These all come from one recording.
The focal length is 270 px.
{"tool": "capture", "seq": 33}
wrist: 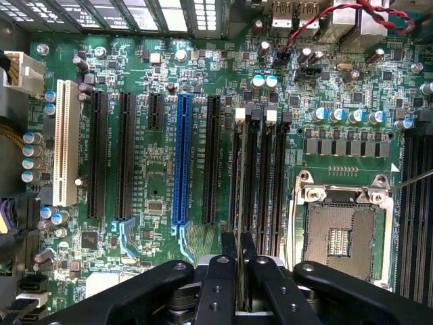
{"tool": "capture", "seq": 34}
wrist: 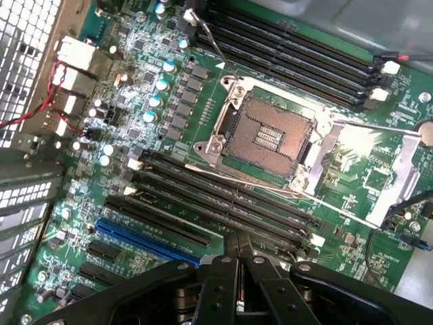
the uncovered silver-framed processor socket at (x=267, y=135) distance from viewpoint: 209 mm
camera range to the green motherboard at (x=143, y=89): 213 mm
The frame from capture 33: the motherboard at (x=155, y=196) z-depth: 195 mm
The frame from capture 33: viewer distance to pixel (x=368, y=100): 192 mm
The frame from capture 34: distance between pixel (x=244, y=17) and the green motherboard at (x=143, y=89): 96 mm
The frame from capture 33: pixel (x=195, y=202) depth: 195 mm
